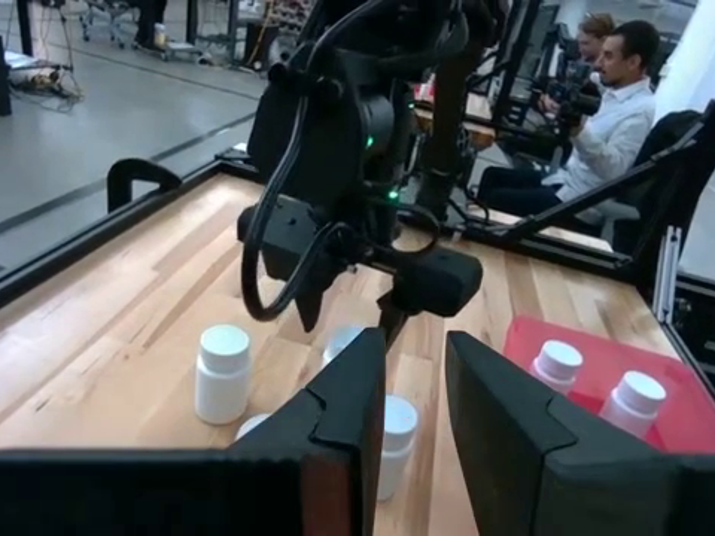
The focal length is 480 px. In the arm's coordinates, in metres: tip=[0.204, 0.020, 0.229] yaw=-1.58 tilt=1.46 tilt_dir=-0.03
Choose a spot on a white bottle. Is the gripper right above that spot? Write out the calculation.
White bottle: at (221, 371)
Going straight down, the gripper lands: below the image
Offset right in the image ≈ -0.090 m
Offset up in the image ≈ 0.192 m
Image right, in the arm's axes = (cos(yaw), sin(yaw)) = (cos(-1.58), sin(-1.58)) = (-0.009, -1.000)
Image up, in the arm's axes = (-sin(yaw), cos(yaw)) = (1.000, -0.009)
Move = offset right × image right + offset up × image up = -0.090 × (-0.009, -1.000) + 0.192 × (1.000, -0.009) = (0.193, 0.088) m
Goal = tip + move = (0.204, 0.020) + (0.193, 0.088) = (0.397, 0.108) m
Length of the move = √(0.193² + 0.088²) = 0.212 m
Lined up (within 0.02 m)? 0.212 ≥ 0.02, so no
